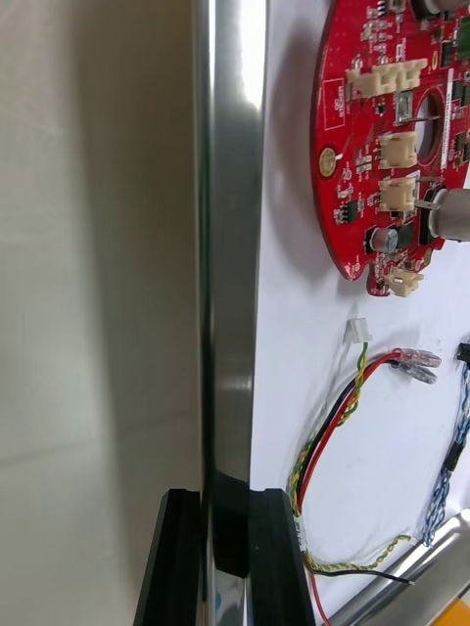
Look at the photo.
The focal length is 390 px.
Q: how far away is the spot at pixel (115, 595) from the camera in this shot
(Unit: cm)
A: about 16.3 cm
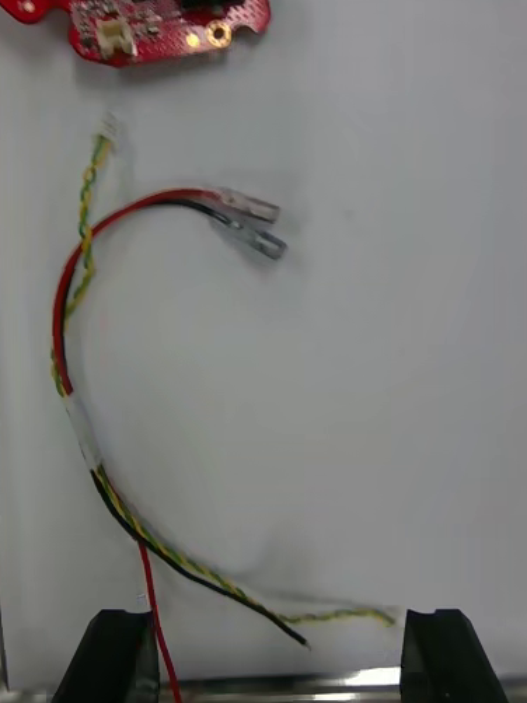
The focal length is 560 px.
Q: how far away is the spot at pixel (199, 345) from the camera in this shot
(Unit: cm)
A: about 16.7 cm
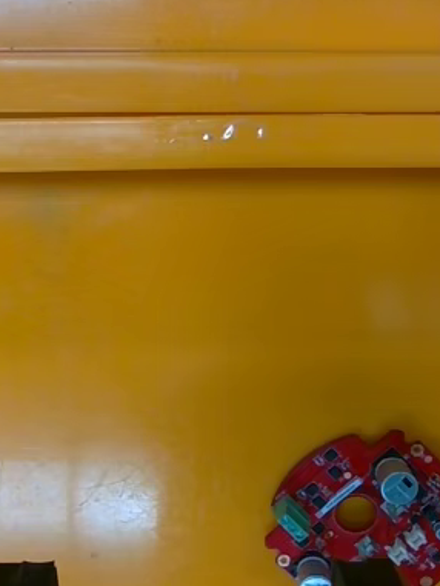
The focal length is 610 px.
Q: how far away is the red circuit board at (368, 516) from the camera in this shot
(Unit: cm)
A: about 28.9 cm
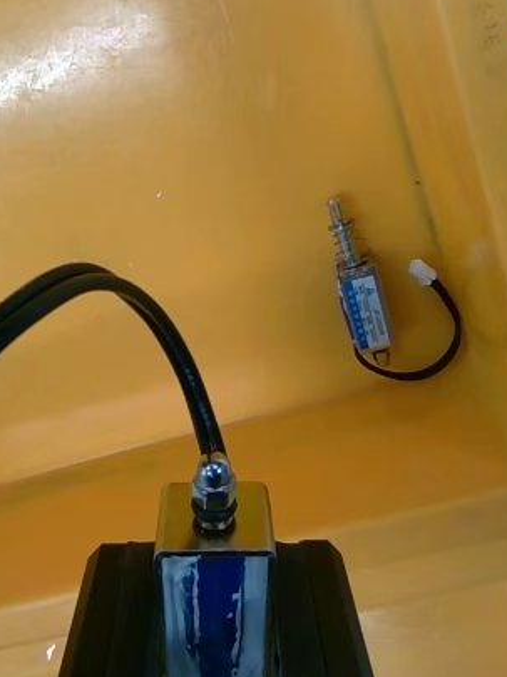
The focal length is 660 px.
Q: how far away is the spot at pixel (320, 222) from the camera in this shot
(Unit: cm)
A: about 22.3 cm
